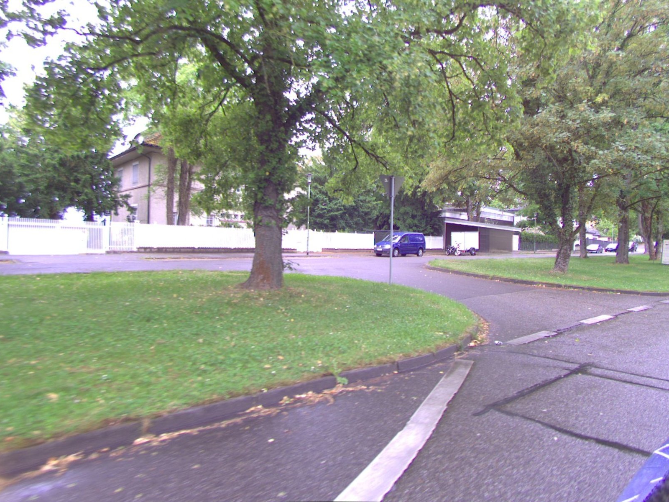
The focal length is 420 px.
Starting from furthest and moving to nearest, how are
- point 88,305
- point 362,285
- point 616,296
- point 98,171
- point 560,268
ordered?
point 98,171, point 560,268, point 616,296, point 362,285, point 88,305

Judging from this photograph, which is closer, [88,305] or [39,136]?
[88,305]

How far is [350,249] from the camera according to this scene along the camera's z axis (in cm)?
3318

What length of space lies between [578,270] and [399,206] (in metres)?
21.3

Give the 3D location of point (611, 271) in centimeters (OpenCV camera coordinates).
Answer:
(1439, 101, 2153)

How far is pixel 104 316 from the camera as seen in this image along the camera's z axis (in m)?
6.17

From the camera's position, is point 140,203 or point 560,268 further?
point 140,203

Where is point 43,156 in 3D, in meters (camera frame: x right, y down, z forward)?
(-17.51, -5.45, 24.94)

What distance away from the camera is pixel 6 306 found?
6.21 meters

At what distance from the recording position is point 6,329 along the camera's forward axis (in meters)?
5.27

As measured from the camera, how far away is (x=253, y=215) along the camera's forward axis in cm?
842

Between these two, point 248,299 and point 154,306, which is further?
point 248,299

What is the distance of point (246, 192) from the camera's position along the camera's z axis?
8.27 meters

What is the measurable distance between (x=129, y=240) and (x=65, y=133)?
1480 cm

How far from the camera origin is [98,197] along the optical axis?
25927mm

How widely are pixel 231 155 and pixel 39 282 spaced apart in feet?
15.7

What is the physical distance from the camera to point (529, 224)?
69.6 meters

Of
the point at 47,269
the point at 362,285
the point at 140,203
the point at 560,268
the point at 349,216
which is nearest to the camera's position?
the point at 362,285

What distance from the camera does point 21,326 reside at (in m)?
5.47

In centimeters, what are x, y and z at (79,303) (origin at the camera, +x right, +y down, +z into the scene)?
(-412, 81, 671)

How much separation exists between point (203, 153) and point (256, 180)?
5.95 metres

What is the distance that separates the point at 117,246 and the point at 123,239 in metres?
0.59

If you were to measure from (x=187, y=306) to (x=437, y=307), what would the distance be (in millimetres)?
4988
